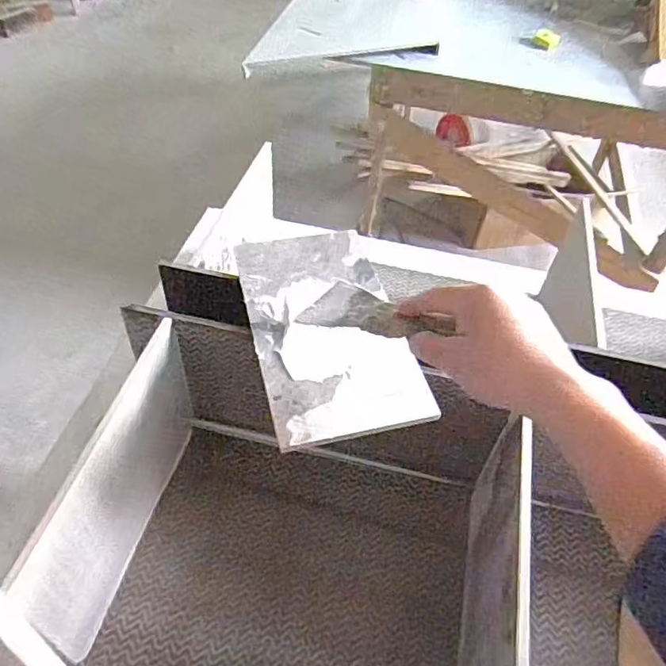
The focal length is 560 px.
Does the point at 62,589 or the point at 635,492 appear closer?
the point at 635,492

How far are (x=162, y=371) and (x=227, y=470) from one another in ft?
0.53

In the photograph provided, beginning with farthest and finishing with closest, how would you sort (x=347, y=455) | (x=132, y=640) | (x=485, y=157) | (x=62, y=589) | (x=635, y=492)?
(x=485, y=157) → (x=347, y=455) → (x=132, y=640) → (x=62, y=589) → (x=635, y=492)

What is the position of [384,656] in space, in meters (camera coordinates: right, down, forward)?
(0.052, 0.325, 0.567)

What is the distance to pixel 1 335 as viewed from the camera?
6.241 ft

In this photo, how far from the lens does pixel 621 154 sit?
224.9 centimetres

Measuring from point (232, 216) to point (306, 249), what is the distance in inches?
5.86

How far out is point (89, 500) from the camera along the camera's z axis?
0.49 metres

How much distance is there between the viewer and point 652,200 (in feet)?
7.04

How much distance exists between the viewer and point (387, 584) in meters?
0.61

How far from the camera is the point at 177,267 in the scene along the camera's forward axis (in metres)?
0.64

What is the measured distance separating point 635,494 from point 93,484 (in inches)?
16.58

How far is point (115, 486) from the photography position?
541 millimetres

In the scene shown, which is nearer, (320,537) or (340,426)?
(340,426)

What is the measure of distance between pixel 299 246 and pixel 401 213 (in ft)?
5.52

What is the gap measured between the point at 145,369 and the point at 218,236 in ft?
0.73

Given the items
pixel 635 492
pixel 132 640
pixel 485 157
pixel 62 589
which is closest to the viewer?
pixel 635 492

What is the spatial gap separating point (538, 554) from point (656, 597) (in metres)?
0.33

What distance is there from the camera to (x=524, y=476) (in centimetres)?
49.2

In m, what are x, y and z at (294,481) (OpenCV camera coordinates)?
(-0.046, 0.179, 0.679)

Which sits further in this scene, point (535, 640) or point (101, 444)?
point (535, 640)

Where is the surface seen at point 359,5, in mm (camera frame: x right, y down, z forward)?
(75, -925, 1592)

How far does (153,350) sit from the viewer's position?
0.56m
